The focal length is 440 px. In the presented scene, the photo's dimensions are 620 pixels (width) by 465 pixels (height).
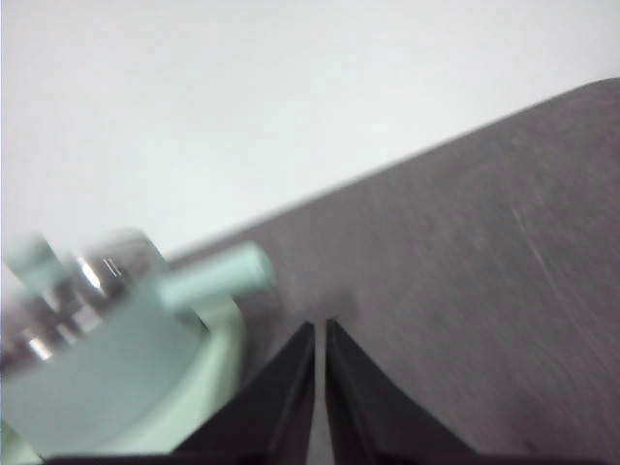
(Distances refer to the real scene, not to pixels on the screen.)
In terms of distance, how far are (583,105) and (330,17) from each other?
0.39m

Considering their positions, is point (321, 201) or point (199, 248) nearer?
point (321, 201)

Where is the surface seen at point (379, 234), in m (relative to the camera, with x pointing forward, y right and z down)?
(0.539, 0.076, 0.005)

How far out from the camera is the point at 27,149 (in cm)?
72.1

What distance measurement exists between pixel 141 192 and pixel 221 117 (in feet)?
0.64

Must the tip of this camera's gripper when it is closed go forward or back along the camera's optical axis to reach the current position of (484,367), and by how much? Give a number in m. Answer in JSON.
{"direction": "forward", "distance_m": 0.179}

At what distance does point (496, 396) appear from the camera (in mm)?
279

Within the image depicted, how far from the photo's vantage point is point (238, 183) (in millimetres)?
756

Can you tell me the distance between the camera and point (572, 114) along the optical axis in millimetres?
622

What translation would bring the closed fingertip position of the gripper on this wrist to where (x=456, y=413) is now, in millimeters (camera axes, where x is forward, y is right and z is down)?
(158, 88, 87)

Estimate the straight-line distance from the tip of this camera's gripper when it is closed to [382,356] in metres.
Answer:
0.25

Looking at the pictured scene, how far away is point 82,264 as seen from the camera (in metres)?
0.37

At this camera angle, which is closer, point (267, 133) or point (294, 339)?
point (294, 339)

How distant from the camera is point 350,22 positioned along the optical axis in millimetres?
654

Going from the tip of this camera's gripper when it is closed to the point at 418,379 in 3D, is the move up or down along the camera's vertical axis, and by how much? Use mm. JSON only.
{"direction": "down", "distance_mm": 78}

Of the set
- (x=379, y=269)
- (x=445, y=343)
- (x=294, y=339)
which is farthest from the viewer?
(x=379, y=269)

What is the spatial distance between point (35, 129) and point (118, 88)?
158mm

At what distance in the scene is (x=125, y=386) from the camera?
0.995 ft

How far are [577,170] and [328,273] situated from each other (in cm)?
29.7

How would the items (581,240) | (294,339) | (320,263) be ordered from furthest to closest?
1. (320,263)
2. (581,240)
3. (294,339)

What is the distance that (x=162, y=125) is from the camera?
71.0 cm

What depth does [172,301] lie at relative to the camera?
13.03 inches

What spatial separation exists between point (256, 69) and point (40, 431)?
551mm

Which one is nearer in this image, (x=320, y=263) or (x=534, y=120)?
(x=320, y=263)

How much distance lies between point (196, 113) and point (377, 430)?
2.300 ft

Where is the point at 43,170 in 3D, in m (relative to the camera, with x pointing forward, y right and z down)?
(0.737, -0.461, -0.102)

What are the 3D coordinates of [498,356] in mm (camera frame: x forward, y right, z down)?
(305, 126, 88)
